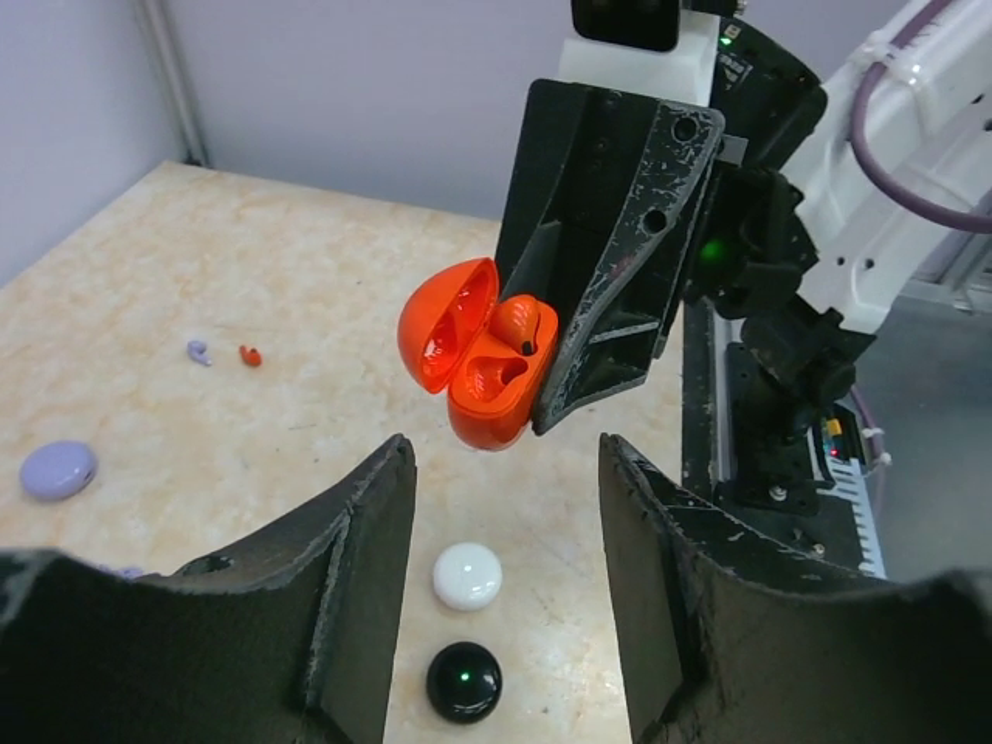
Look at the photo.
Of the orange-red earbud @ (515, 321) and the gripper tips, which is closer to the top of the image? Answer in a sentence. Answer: The orange-red earbud @ (515, 321) is closer to the top edge than the gripper tips.
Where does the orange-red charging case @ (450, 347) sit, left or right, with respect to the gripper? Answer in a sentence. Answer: Horizontally, the orange-red charging case @ (450, 347) is offset from the gripper to the left.
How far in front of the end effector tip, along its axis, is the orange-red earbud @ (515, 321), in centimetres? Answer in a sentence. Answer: The forward offset of the orange-red earbud @ (515, 321) from the gripper's fingertips along the approach axis is 4.0cm.
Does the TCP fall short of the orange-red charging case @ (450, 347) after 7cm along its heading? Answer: No.
